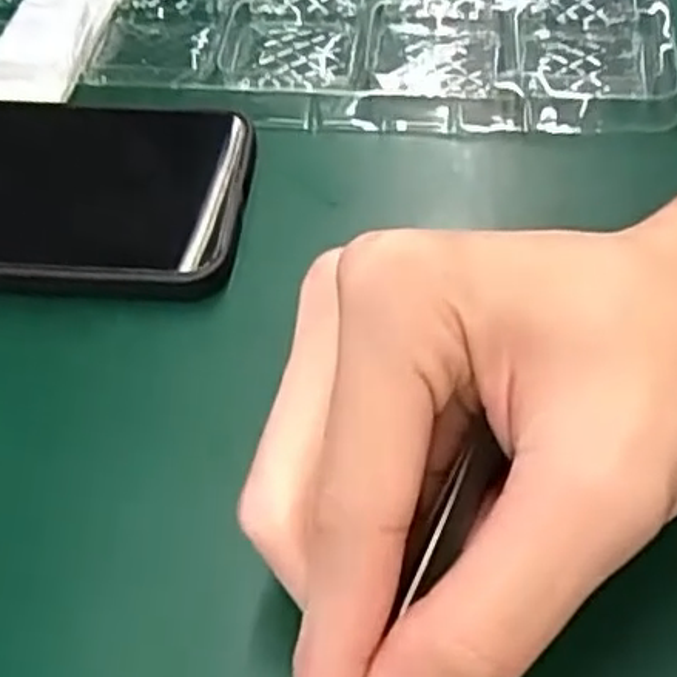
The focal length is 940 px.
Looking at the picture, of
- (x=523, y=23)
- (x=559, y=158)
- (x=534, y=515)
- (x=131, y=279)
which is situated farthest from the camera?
(x=523, y=23)

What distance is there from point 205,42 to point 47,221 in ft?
0.34

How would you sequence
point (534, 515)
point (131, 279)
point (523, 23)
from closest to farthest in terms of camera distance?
1. point (534, 515)
2. point (131, 279)
3. point (523, 23)

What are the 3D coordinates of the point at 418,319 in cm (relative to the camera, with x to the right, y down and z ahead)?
(1.5, -0.4, 17.8)

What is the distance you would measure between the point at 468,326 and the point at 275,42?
21.5 centimetres

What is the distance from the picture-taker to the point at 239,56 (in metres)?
0.35

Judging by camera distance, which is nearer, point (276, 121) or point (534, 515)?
point (534, 515)

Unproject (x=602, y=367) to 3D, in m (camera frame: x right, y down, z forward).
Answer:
(0.051, 0.005, 0.181)

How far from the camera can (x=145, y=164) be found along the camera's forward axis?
31.7 centimetres

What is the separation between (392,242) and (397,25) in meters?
0.21

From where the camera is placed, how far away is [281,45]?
1.163 feet

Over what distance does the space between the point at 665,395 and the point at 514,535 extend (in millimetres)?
41

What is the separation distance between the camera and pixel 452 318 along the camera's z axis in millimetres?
177

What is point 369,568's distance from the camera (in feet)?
0.57

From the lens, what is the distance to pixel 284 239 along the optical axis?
29.9 centimetres

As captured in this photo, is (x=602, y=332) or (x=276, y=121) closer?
(x=602, y=332)

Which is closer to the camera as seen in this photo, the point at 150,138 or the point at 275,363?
the point at 275,363

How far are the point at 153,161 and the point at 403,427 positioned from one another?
0.579 ft

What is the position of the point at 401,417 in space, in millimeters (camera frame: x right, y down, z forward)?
(12, 15, 178)

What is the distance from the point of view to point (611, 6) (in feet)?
1.18

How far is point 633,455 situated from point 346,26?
0.24 metres

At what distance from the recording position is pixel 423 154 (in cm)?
32.3

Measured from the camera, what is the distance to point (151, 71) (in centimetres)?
34.0
